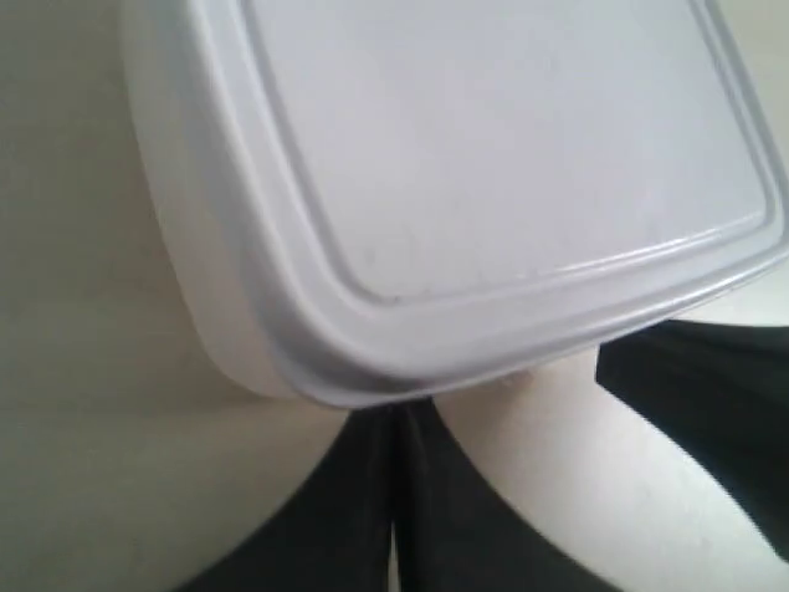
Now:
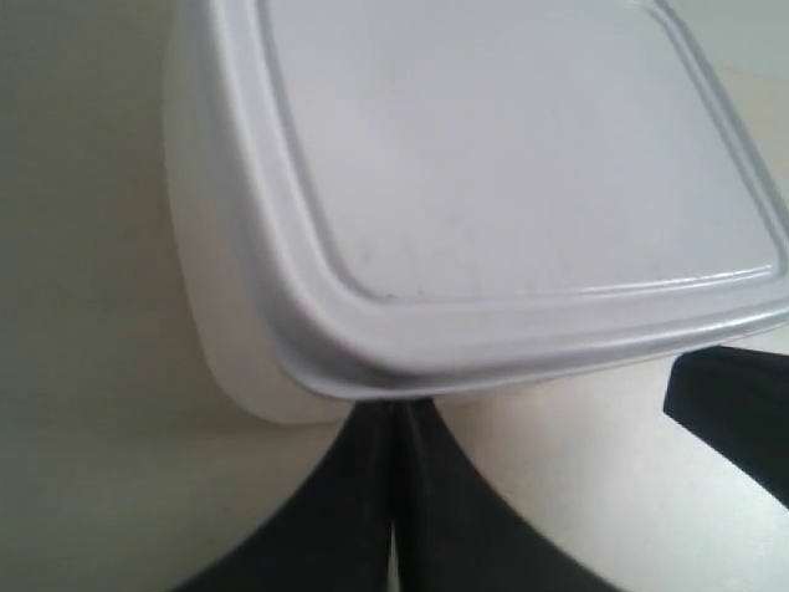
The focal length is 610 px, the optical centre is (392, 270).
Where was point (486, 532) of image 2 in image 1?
on the gripper
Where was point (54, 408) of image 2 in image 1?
[37, 236]
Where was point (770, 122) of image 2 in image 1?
[765, 33]
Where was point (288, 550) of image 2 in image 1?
on the gripper
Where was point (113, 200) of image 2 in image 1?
[93, 40]
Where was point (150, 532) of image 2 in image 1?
[136, 359]
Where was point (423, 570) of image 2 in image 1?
on the gripper
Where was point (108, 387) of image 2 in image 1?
[92, 221]
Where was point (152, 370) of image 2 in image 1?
[135, 209]
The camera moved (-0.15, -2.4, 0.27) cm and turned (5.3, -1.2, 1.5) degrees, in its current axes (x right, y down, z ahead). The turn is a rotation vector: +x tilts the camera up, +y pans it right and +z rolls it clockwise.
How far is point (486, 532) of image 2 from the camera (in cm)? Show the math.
In image 1: it moves with the camera, so can't triangulate
Depth ≈ 7.1 cm
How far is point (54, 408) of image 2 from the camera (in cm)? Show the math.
In image 1: (37, 236)
Lens distortion: small
With the camera's turn undone = (37, 236) rotated by (-5.3, 1.2, -1.5) degrees = (54, 302)
Parallax in y = 302 - 408 = -106 px
Pixels from centre = 302 - 270 = 32 px
Depth = (focal length * move down - pixels from centre * move ahead) / parallax = (610 * (-2.4) - 32 * 0.27) / (-106) = (-1464 - 8.64) / (-106) = -1472.64 / (-106) = 13.9 cm
